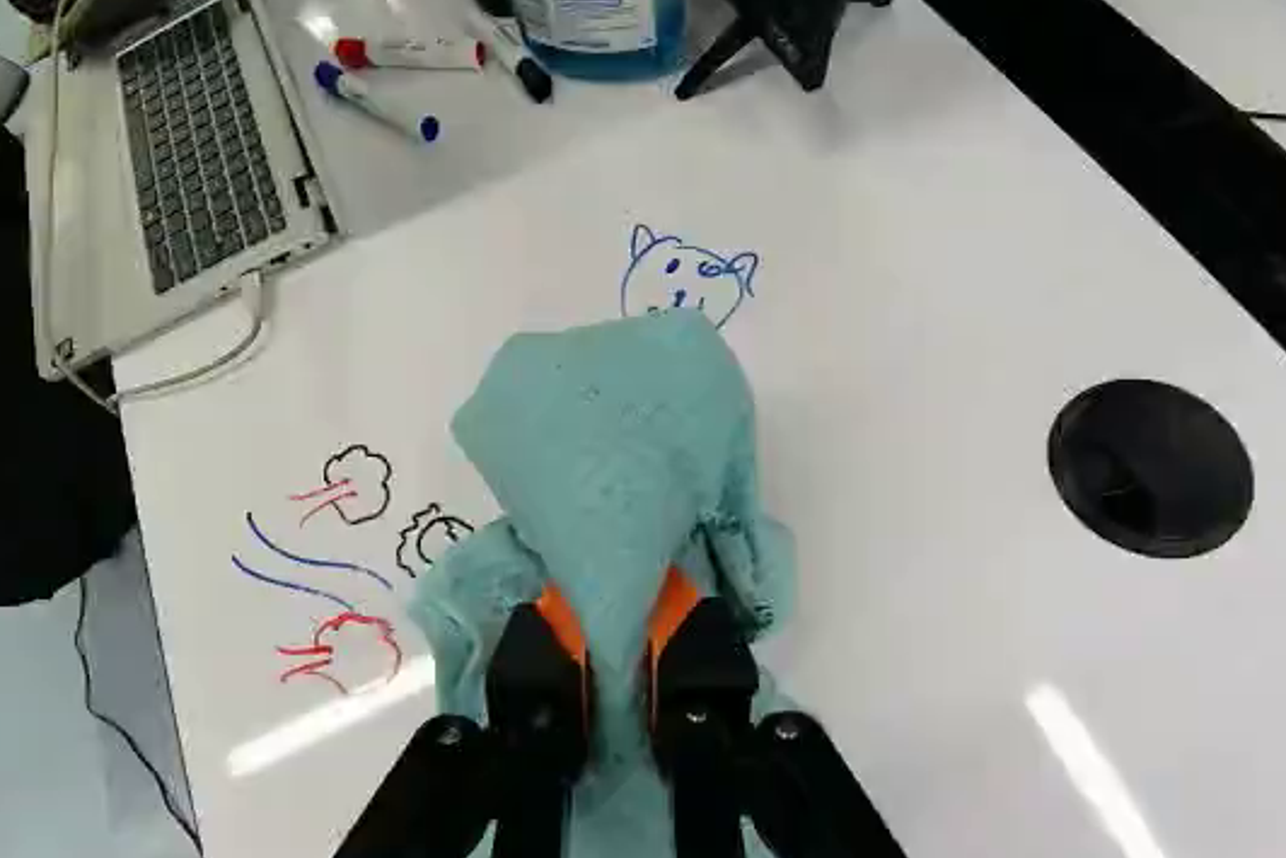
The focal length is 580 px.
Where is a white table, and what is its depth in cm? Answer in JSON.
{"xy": [900, 731], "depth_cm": 26.0}
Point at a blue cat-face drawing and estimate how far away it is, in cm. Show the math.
Location: (685, 274)
Endpoints: (627, 268), (750, 296)
Span in the image = √((750 − 627)² + (296 − 268)²) = 126 px
Real span ≈ 7.6 cm
Depth = focal length × real span ÷ span in the image = 580 × 7.6 ÷ 126 = 35.0 cm
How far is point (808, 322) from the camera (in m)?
0.325
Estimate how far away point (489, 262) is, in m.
0.370
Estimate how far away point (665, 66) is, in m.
0.391
